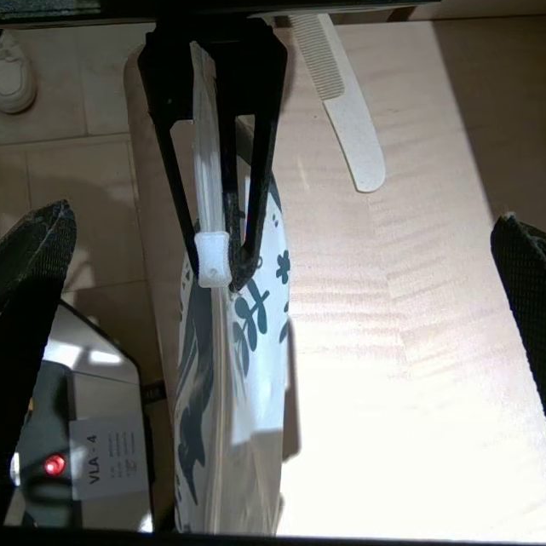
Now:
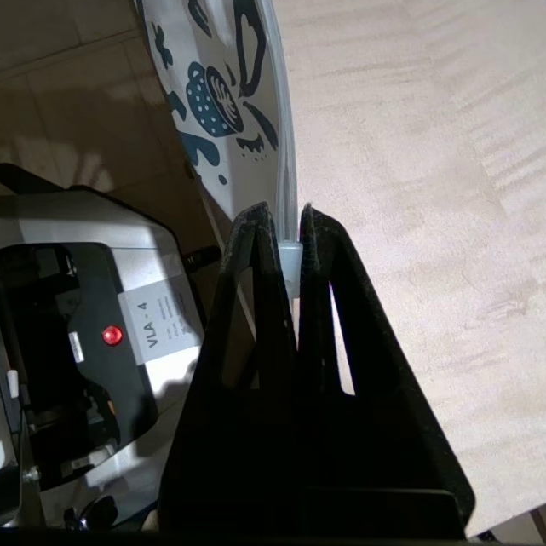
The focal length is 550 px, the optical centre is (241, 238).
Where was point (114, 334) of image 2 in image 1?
[57, 463]
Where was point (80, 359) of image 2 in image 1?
[17, 483]
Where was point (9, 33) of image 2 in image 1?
[19, 110]
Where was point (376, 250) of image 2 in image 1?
out of view
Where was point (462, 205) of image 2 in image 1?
out of view
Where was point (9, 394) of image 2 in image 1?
out of view
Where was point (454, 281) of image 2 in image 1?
out of view
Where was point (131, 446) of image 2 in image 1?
out of view
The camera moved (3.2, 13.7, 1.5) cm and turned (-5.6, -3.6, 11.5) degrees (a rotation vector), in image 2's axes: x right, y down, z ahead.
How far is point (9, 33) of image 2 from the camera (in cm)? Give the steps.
Same point in image 1: (19, 110)
Lens distortion: small
With the camera's turn undone = (19, 110) rotated by (5.6, 3.6, -11.5) degrees = (27, 100)
Disparity in y = 100 - 33 = 67 px
Pixels from centre = 100 - 238 = -138 px
Depth = (focal length * move down - pixels from centre * move ahead) / disparity = (550 * 13.7 - (-138) * 1.5) / 67 = (7535 - (-207)) / 67 = 7742 / 67 = 115.6 cm
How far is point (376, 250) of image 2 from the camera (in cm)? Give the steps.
Same point in image 1: out of view, so can't triangulate
Depth ~ 26.7 cm
